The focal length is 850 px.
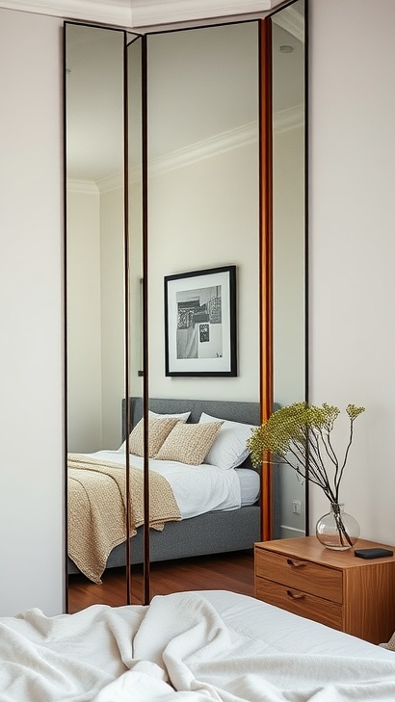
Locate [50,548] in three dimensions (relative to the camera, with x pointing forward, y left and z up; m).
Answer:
(3.87, 0.67, -0.91)

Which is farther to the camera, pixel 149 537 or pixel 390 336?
pixel 149 537

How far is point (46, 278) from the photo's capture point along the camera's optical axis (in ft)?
12.9

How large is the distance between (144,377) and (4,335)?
0.66m

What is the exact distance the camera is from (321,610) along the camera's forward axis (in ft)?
9.77

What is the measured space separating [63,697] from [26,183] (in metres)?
2.69

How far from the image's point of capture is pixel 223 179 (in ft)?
12.8

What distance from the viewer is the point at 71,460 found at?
3.93 m

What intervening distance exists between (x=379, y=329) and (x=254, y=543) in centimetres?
100

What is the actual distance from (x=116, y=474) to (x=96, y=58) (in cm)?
194

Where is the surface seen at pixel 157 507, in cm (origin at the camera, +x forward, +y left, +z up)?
(392, 18, -73)

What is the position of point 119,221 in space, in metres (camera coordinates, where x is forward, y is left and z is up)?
(4.00, 0.36, 0.60)

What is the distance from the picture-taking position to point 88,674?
1.85 m

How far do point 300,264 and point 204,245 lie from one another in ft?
1.44

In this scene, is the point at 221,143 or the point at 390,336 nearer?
the point at 390,336

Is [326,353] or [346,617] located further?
[326,353]

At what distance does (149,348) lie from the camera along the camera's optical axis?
395 centimetres

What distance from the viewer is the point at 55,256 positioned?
3944 millimetres

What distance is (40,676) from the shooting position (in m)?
1.79

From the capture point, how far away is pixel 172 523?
12.8ft

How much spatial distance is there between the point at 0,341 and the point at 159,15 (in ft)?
5.51
